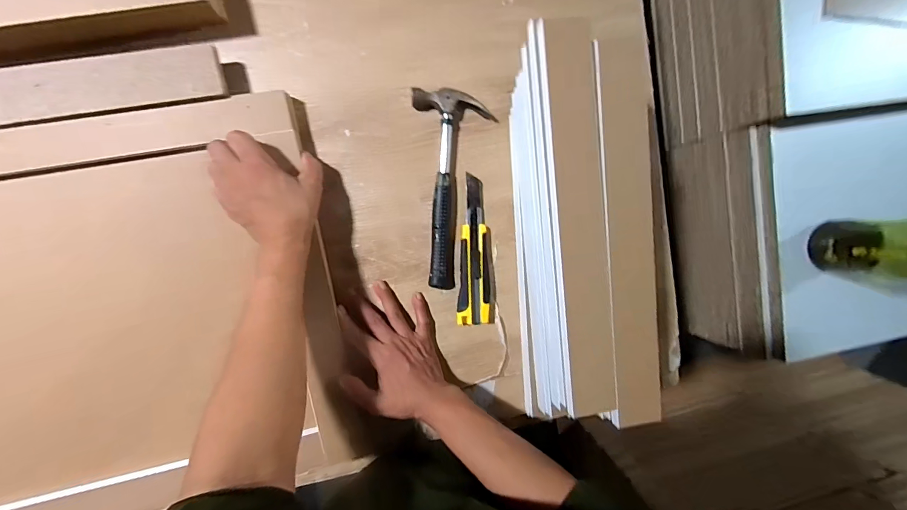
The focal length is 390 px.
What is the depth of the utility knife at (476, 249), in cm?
47.0
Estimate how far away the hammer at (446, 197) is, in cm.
45.3
